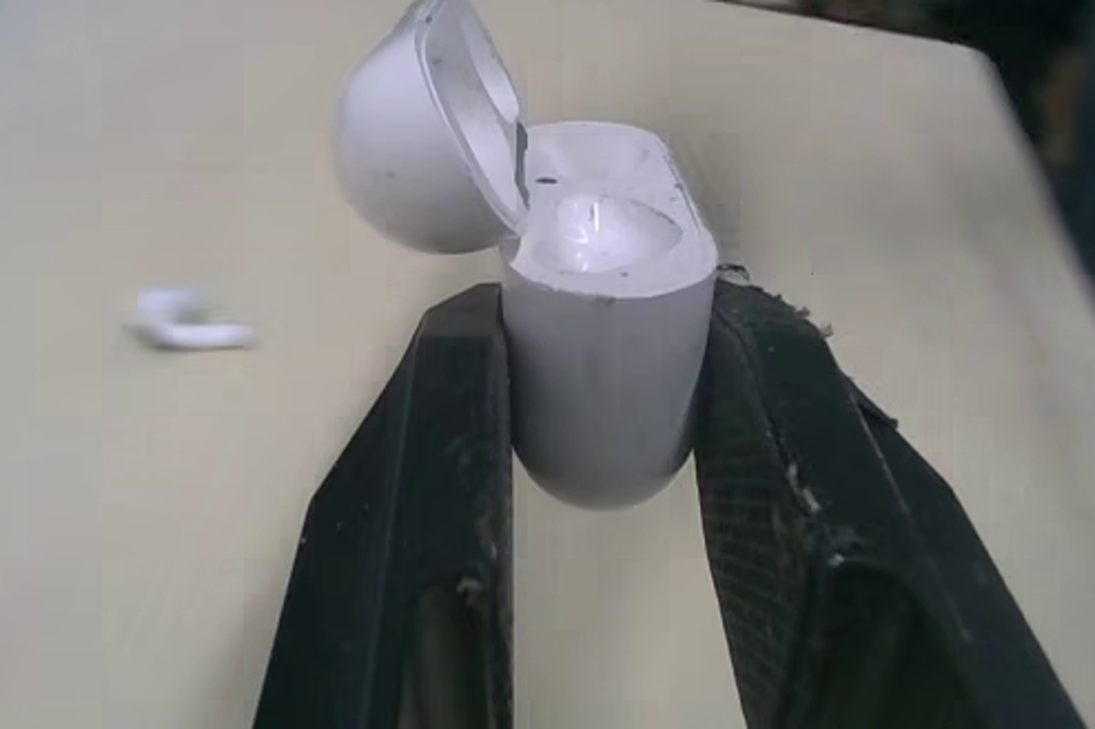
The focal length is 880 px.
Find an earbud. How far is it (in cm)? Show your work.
Pixel: (189, 329)
Edges: (134, 315), (245, 324)
Apparent span = sqrt((245 - 134)**2 + (324 - 315)**2) = 111 px
Actual span ~ 2.9 cm
Depth = focal length * actual span / apparent span = 880 * 2.9 / 111 = 23.0 cm
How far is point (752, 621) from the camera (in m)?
0.069
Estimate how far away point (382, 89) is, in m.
0.076
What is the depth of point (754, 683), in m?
0.070
